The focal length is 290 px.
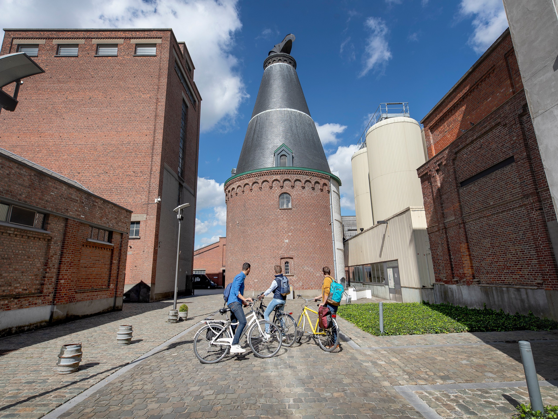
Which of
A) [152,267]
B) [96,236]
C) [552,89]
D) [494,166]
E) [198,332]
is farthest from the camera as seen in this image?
[152,267]

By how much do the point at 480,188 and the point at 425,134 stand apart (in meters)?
5.93

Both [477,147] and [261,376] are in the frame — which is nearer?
[261,376]

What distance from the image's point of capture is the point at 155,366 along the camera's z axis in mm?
5348

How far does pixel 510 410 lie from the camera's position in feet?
11.4

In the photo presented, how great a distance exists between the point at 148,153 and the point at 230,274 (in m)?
10.2

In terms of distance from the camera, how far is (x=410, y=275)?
48.3ft

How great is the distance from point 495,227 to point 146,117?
20.6m

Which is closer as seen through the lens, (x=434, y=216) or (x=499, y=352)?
(x=499, y=352)

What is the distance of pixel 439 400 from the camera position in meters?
3.80

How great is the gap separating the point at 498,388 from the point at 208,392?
404 cm

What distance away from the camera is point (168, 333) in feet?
27.3

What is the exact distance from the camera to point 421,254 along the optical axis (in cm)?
1418

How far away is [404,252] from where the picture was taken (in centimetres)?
1530

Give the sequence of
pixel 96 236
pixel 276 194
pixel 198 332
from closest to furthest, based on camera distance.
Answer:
pixel 198 332 < pixel 96 236 < pixel 276 194

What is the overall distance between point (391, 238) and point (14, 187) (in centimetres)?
1647

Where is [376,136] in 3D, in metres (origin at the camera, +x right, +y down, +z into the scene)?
(7.95, -5.94, 23.83)

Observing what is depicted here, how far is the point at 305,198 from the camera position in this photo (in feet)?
70.5

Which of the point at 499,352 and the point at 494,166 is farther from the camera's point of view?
the point at 494,166

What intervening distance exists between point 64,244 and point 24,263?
151 centimetres

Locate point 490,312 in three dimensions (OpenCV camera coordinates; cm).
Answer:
(681, 332, 946)

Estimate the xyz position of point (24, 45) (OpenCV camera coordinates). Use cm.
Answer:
(-1917, -1232, 2208)

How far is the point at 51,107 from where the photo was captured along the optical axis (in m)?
20.4
